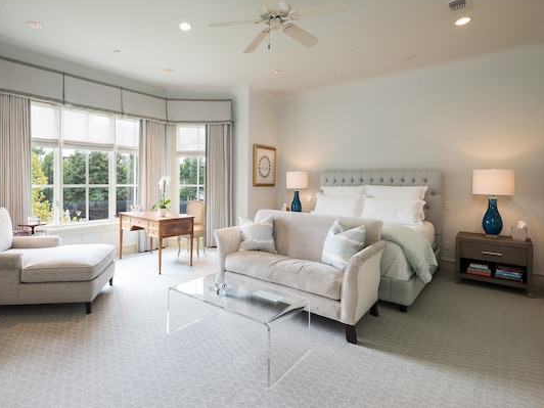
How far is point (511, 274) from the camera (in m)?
3.43
